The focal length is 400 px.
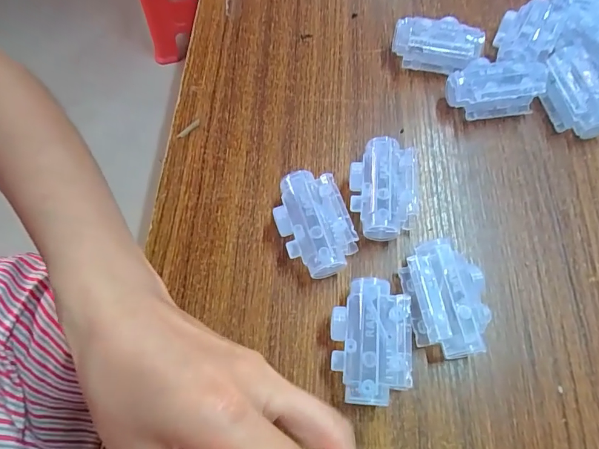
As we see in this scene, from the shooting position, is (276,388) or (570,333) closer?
(276,388)

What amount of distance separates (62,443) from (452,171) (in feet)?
1.304

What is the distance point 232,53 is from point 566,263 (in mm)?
299

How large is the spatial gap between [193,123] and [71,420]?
27.6 cm

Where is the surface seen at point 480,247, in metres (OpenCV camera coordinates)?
(0.124, 0.016, 0.271)

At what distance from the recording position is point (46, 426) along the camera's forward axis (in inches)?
13.55

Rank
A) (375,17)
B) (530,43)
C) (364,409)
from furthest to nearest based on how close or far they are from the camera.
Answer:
(375,17)
(530,43)
(364,409)

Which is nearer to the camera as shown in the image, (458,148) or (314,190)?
(314,190)

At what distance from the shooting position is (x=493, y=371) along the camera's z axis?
237 millimetres

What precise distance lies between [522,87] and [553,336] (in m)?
0.173

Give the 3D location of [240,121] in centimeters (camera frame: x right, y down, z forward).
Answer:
(-4.5, -8.0, 31.3)

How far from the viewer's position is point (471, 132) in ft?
0.999

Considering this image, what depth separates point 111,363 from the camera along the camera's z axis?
6.68 inches

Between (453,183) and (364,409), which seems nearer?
(364,409)

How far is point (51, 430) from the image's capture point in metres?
0.347

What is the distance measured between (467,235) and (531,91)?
0.117 metres

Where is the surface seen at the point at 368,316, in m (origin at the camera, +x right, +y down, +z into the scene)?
(0.040, 0.052, 0.228)

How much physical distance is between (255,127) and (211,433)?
0.725 feet

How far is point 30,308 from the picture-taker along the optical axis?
0.342m

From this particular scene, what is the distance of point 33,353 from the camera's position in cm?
33.6

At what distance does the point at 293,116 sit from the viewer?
1.027 ft

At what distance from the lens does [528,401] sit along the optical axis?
23.1 cm

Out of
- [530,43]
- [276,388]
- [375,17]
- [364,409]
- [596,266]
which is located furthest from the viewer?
[375,17]
